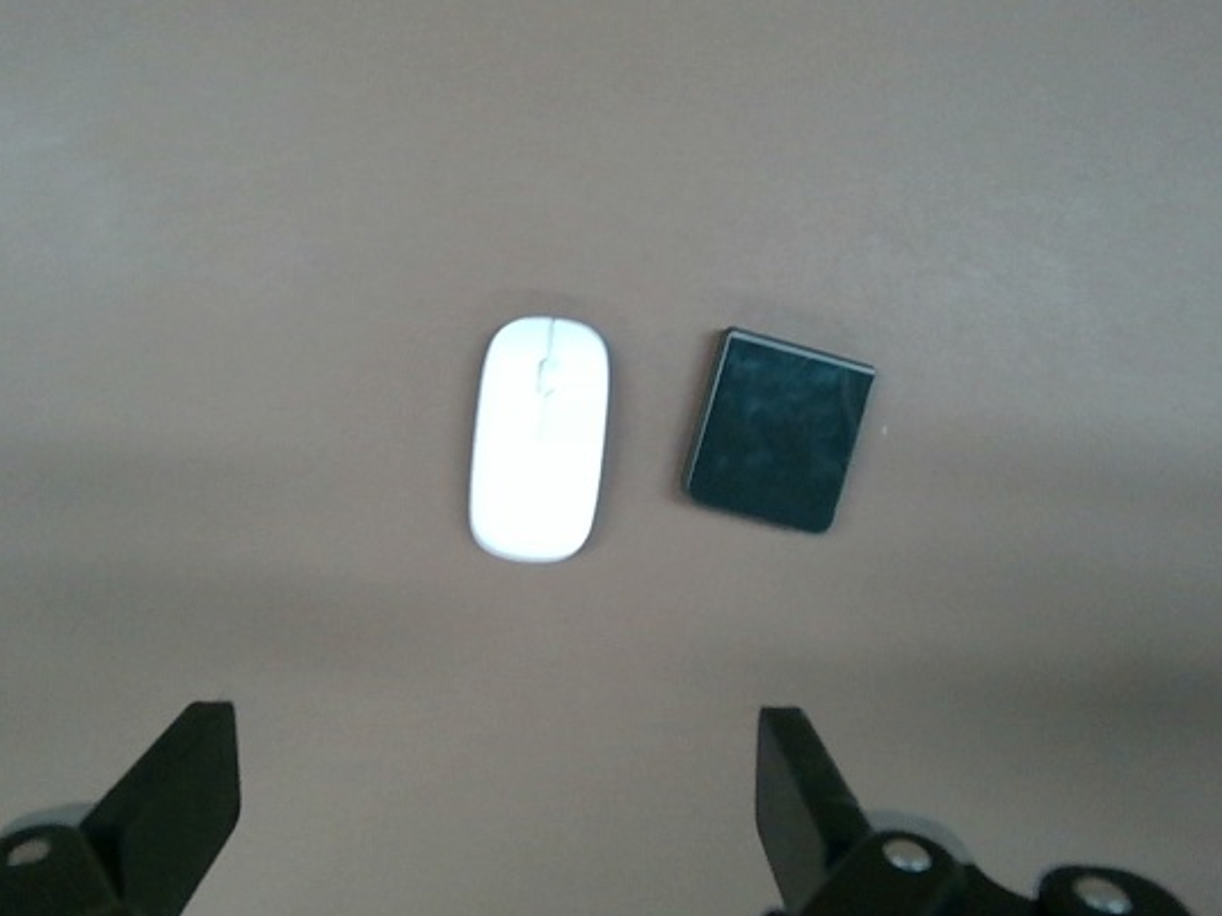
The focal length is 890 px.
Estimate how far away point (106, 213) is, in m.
0.41
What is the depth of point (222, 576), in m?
0.42
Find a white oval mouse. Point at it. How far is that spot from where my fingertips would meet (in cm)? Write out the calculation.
Where the fingertips would meet: pixel (497, 760), depth ≈ 16.4 cm
White oval mouse: pixel (542, 380), depth ≈ 39.1 cm
Forward = object depth − fingertip depth = 39.1 − 16.4 = 22.7 cm
Right of the fingertips ≈ 0.6 cm
Down from the fingertips ≈ -8.2 cm
Straight-line distance = √(forward² + right² + down²) = √(22.7² + 0.6² + (-8.2)²) = 24.1 cm
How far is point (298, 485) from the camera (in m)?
0.42
